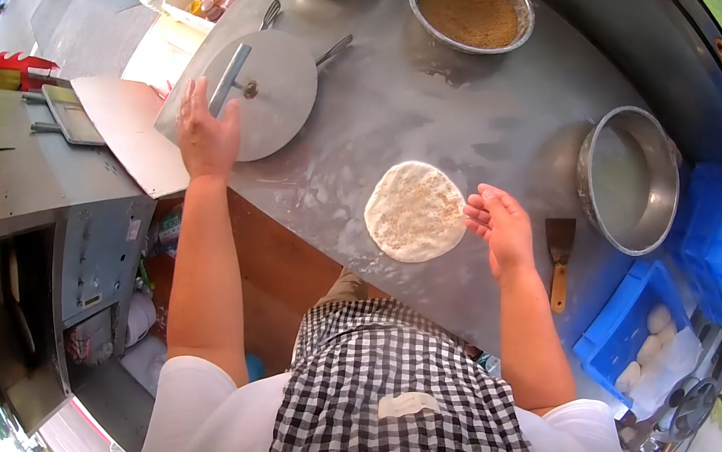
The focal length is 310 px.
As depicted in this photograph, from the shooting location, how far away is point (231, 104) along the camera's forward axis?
388 millimetres

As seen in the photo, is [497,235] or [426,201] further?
[426,201]

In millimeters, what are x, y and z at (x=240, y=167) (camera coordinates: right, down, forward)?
(-227, -110, 532)

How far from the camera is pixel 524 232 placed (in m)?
0.370

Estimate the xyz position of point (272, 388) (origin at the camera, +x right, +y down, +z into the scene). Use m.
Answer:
(-0.087, 0.150, 0.248)

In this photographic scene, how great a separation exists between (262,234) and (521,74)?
52.52 inches

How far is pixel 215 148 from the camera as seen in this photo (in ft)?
1.152

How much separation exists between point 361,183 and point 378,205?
47 millimetres

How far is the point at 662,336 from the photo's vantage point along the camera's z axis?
48.6cm

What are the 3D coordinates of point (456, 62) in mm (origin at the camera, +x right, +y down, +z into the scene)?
(164, -302, 478)

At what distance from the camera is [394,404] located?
219 millimetres

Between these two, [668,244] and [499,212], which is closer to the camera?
[499,212]

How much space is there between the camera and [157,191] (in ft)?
2.693

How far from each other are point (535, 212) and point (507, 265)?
204 millimetres

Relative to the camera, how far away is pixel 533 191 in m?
0.494

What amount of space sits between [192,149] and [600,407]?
0.603 meters

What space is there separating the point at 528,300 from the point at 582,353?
1.102 ft

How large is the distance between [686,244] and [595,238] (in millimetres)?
304

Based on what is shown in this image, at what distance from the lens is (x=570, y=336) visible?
0.526m

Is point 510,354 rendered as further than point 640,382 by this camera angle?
No

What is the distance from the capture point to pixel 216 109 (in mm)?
413
